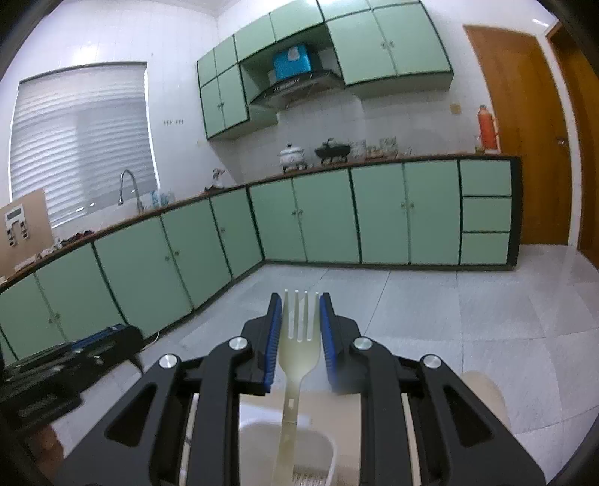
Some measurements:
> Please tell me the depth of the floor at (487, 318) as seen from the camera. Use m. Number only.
0.831
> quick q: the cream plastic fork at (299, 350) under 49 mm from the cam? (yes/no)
No.
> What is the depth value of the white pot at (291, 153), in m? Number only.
1.855
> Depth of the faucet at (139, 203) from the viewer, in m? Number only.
1.451
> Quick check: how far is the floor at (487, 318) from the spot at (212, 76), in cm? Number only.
295.5
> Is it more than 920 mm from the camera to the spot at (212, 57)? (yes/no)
Yes.
